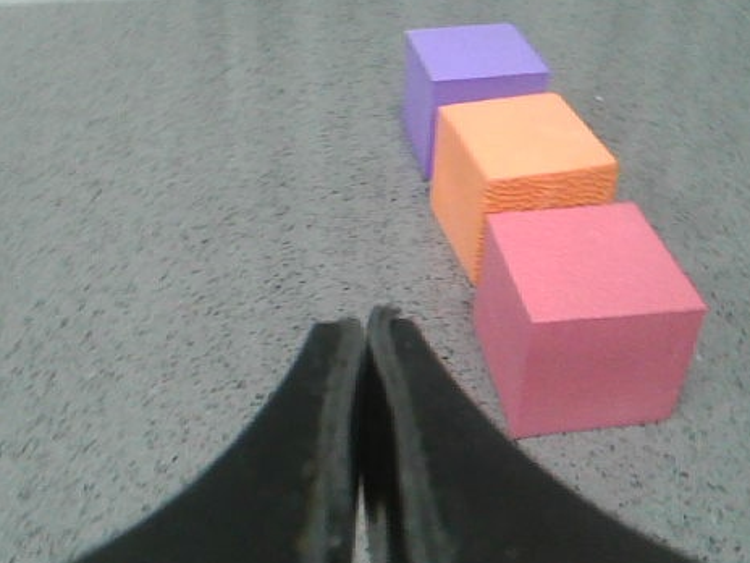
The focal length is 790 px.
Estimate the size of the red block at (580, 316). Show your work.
True span ≈ 8.8 cm
Edges: (477, 329), (704, 302)
Span in pixels = √((704 − 477)² + (329 − 302)²) = 229 px
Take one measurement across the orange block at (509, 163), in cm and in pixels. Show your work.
True span ≈ 8.1 cm
Edges: (434, 209), (581, 120)
Span in pixels = √((581 − 434)² + (209 − 120)²) = 172 px
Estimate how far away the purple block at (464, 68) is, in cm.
42.5
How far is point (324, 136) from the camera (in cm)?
45.6
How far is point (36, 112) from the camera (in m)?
0.477
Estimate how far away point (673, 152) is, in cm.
44.1
